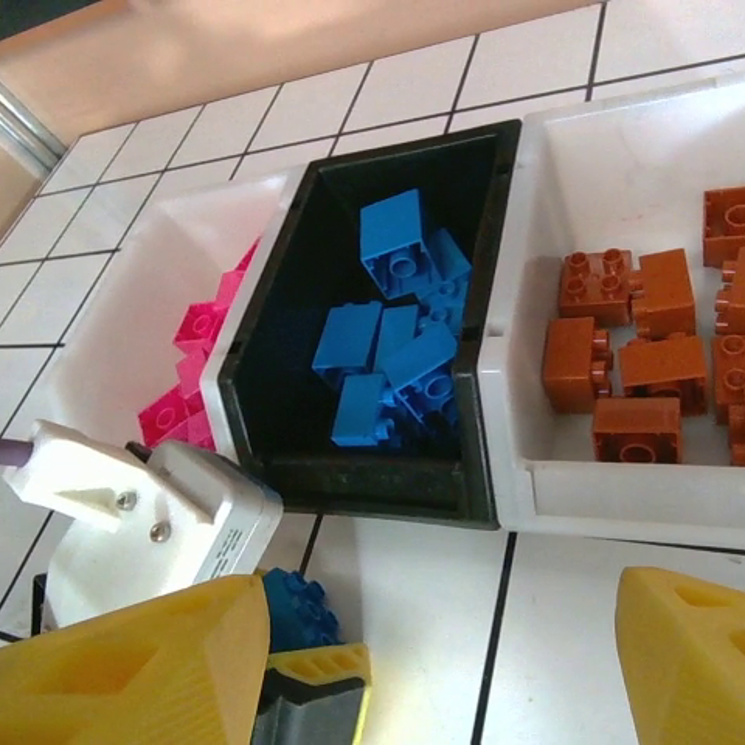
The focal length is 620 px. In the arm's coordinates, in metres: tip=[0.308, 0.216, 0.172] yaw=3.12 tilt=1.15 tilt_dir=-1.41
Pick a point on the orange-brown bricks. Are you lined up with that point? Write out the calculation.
Orange-brown bricks: pixel (660, 356)
Spot straight below the gripper: (611, 736)
Error right in the picture ≈ 0.048 m
Error up in the picture ≈ 0.123 m
Picture right, in the arm's axes = (cos(yaw), sin(yaw)) = (cos(3.12), sin(3.12)) = (-1.000, 0.022)
Picture up, in the arm's axes = (-sin(yaw), cos(yaw)) = (-0.022, -1.000)
Move = error right * picture right + error up * picture up = 0.048 * (-1.000, 0.022) + 0.123 * (-0.022, -1.000) = (-0.051, -0.122) m
New position = tip + move = (0.308, 0.216) + (-0.051, -0.122) = (0.257, 0.094) m
Distance to move = sqrt((-0.051)^2 + (-0.122)^2) = 0.132 m
Lined up (within 0.02 m)? 0.132 >= 0.02, so no
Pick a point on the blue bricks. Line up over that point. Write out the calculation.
Blue bricks: pixel (393, 334)
Spot straight below the gripper: (611, 736)
Error right in the picture ≈ -0.066 m
Error up in the picture ≈ 0.170 m
Picture right, in the arm's axes = (cos(yaw), sin(yaw)) = (cos(3.12), sin(3.12)) = (-1.000, 0.022)
Picture up, in the arm's axes = (-sin(yaw), cos(yaw)) = (-0.022, -1.000)
Move = error right * picture right + error up * picture up = -0.066 * (-1.000, 0.022) + 0.170 * (-0.022, -1.000) = (0.062, -0.171) m
New position = tip + move = (0.308, 0.216) + (0.062, -0.171) = (0.370, 0.045) m
Distance to move = sqrt(0.062^2 + (-0.171)^2) = 0.182 m
Lined up already (within 0.02 m)? 0.182 >= 0.02, so no
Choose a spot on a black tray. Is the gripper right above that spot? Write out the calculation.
Black tray: pixel (263, 356)
Spot straight below the gripper: (611, 736)
Error right in the picture ≈ -0.117 m
Error up in the picture ≈ 0.151 m
Picture right, in the arm's axes = (cos(yaw), sin(yaw)) = (cos(3.12), sin(3.12)) = (-1.000, 0.022)
Picture up, in the arm's axes = (-sin(yaw), cos(yaw)) = (-0.022, -1.000)
Move = error right * picture right + error up * picture up = -0.117 * (-1.000, 0.022) + 0.151 * (-0.022, -1.000) = (0.114, -0.154) m
New position = tip + move = (0.308, 0.216) + (0.114, -0.154) = (0.422, 0.062) m
Distance to move = sqrt(0.114^2 + (-0.154)^2) = 0.192 m
Lined up (within 0.02 m)? 0.192 >= 0.02, so no
